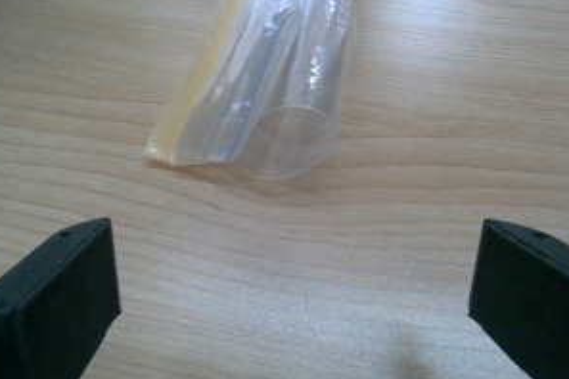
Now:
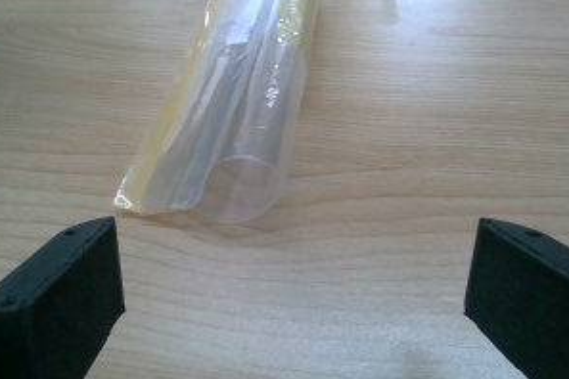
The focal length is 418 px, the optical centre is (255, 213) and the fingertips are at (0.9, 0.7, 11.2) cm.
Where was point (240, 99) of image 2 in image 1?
[290, 48]
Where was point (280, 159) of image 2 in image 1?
[335, 113]
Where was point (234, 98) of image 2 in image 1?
[279, 50]
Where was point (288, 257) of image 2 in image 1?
[329, 219]
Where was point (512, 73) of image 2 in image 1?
[563, 49]
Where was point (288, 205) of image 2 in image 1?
[330, 166]
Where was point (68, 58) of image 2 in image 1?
out of view
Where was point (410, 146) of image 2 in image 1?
[457, 115]
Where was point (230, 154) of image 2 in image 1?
[282, 103]
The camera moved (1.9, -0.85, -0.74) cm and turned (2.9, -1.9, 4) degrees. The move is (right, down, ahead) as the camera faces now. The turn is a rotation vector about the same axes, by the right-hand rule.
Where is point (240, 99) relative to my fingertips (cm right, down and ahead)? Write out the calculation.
Match in image 1: (290, 48)
Lens distortion: small
With the camera's turn undone = (290, 48) rotated by (-2.9, 1.9, -4) degrees = (293, 69)
Shift in x = 293 − 240 = 53 px
Pixels from centre = 293 − 255 = 38 px
Depth = (focal length × move right − pixels from centre × move ahead) / shift = (418 × 1.9 − 38 × (-0.74)) / 53 = (794.2 − (-28.12)) / 53 = 822.32 / 53 = 15.5 cm
Right of the camera = (x − centre x) × depth / focal length = (240 − 255) × 15.5 / 418 = -0.6 cm
Down from the camera = (y − centre y) × depth / focal length = (99 − 213) × 15.5 / 418 = -4.2 cm
From the fingertips = (right, down, depth) − fingertips = (-0.6, -4.2, 15.5) − (0.9, 0.7, 11.2) = (-1.5, -4.9, 4.3) cm
Between the fingers? no
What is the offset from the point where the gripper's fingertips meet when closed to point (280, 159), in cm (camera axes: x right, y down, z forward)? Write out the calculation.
Match in image 1: (335, 113)
Lens distortion: small
With the camera's turn undone = (335, 113) rotated by (-2.9, 1.9, -4) degrees = (342, 129)
Shift in x = 342 − 280 = 62 px
Pixels from centre = 342 − 255 = 87 px
Depth = (focal length × move right − pixels from centre × move ahead) / shift = (418 × 1.9 − 87 × (-0.74)) / 62 = (794.2 − (-64.38)) / 62 = 858.58 / 62 = 13.8 cm
Right of the camera = (x − centre x) × depth / focal length = (280 − 255) × 13.8 / 418 = 0.8 cm
Down from the camera = (y − centre y) × depth / focal length = (159 − 213) × 13.8 / 418 = -1.8 cm
From the fingertips = (right, down, depth) − fingertips = (0.8, -1.8, 13.8) − (0.9, 0.7, 11.2) = (-0.1, -2.5, 2.6) cm
Between the fingers? no
